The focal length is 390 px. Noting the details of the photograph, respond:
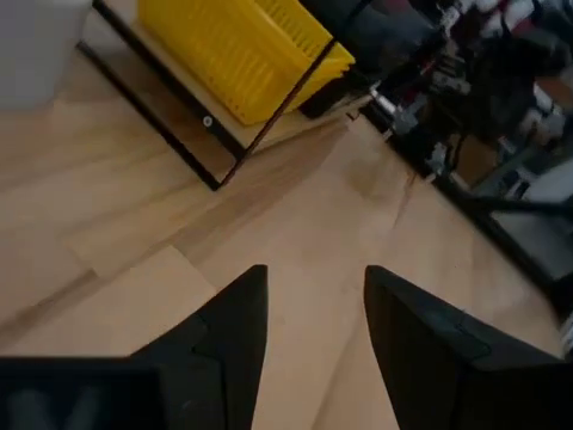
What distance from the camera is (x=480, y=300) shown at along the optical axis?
49.6 cm

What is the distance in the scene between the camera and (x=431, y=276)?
1.465 feet

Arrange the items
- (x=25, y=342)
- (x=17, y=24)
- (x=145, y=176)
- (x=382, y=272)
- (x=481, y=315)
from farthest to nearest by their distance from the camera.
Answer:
(x=481, y=315) > (x=145, y=176) > (x=17, y=24) > (x=25, y=342) > (x=382, y=272)

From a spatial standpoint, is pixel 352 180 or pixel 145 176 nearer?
pixel 145 176

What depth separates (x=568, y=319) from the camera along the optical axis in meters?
0.628

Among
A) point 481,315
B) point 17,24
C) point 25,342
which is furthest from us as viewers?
point 481,315

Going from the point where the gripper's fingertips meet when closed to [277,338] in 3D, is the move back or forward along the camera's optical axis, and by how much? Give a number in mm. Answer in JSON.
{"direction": "forward", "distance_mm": 132}

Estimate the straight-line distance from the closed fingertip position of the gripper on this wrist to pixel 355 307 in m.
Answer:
0.215

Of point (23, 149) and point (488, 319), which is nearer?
point (23, 149)

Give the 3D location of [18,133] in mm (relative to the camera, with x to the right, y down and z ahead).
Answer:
(-151, -46, 216)

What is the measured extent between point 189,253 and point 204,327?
0.579ft

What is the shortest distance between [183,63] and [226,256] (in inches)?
6.07

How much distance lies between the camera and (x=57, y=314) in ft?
0.560

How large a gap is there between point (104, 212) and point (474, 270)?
50.9 centimetres

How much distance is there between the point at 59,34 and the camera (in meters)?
0.212

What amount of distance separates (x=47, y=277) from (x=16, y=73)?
0.118 meters

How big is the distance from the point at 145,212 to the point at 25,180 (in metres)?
0.064

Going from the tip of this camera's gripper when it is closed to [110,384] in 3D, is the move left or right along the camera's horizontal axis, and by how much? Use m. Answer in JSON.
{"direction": "left", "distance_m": 0.025}

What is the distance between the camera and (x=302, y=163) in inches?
16.18

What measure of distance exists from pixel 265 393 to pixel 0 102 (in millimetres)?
221

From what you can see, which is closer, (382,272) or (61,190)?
(382,272)

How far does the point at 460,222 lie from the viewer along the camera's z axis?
26.00 inches

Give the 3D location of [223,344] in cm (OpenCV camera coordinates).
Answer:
(-1.0, 2.1, 6.3)

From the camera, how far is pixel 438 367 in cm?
6.6

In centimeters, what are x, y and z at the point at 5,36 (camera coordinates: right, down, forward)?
(-14.2, -9.0, 19.4)

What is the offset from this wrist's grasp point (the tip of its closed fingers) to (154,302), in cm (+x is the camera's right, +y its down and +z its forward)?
(-8.0, 2.6, 9.4)

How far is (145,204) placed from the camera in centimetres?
24.0
